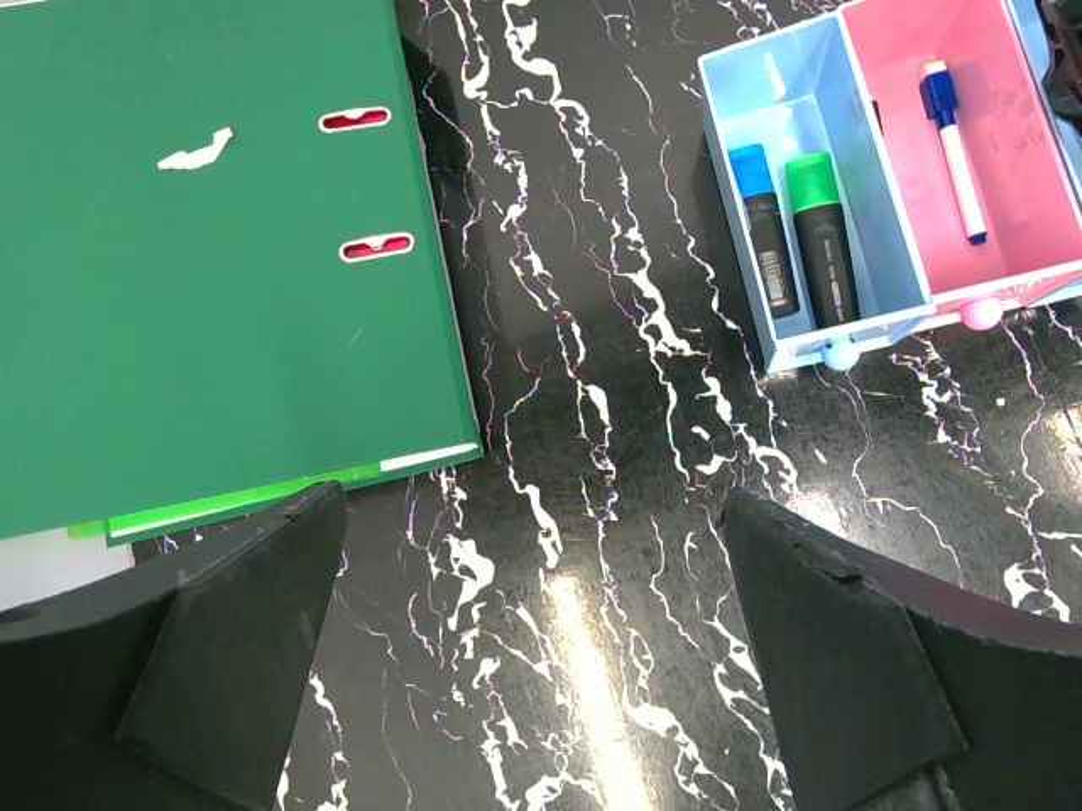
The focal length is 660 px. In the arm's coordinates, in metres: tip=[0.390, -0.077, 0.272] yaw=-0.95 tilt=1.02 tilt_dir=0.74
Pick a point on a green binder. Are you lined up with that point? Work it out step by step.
Green binder: at (212, 359)
Spot straight below the gripper: (618, 506)
Gap right in the image ≈ -0.208 m
Gap up in the image ≈ 0.074 m
Image right, in the arm's axes = (cos(yaw), sin(yaw)) = (cos(-0.95), sin(-0.95)) = (0.582, -0.813)
Image up, in the arm's axes = (-sin(yaw), cos(yaw)) = (0.813, 0.582)
Move = gap right * image right + gap up * image up = -0.208 * (0.582, -0.813) + 0.074 * (0.813, 0.582) = (-0.061, 0.212) m
Target = tip + move = (0.390, -0.077) + (-0.061, 0.212) = (0.329, 0.135) m
Length of the move = sqrt((-0.061)^2 + 0.212^2) = 0.221 m
Lined up (within 0.02 m)? 0.221 >= 0.02, so no
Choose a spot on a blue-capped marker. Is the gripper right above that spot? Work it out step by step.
Blue-capped marker: at (937, 85)
Spot straight below the gripper: (618, 506)
Gap right in the image ≈ 0.189 m
Gap up in the image ≈ 0.244 m
Image right, in the arm's axes = (cos(yaw), sin(yaw)) = (cos(-0.95), sin(-0.95)) = (0.582, -0.813)
Image up, in the arm's axes = (-sin(yaw), cos(yaw)) = (0.813, 0.582)
Move = gap right * image right + gap up * image up = 0.189 * (0.582, -0.813) + 0.244 * (0.813, 0.582) = (0.308, -0.012) m
Target = tip + move = (0.390, -0.077) + (0.308, -0.012) = (0.698, -0.089) m
Length of the move = sqrt(0.308^2 + (-0.012)^2) = 0.308 m
Lined up (within 0.02 m)? 0.308 >= 0.02, so no
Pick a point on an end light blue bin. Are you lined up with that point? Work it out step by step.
End light blue bin: at (786, 92)
Spot straight below the gripper: (618, 506)
Gap right in the image ≈ 0.105 m
Gap up in the image ≈ 0.248 m
Image right, in the arm's axes = (cos(yaw), sin(yaw)) = (cos(-0.95), sin(-0.95)) = (0.582, -0.813)
Image up, in the arm's axes = (-sin(yaw), cos(yaw)) = (0.813, 0.582)
Move = gap right * image right + gap up * image up = 0.105 * (0.582, -0.813) + 0.248 * (0.813, 0.582) = (0.263, 0.059) m
Target = tip + move = (0.390, -0.077) + (0.263, 0.059) = (0.653, -0.018) m
Length of the move = sqrt(0.263^2 + 0.059^2) = 0.270 m
Lined up (within 0.02 m)? 0.270 >= 0.02, so no
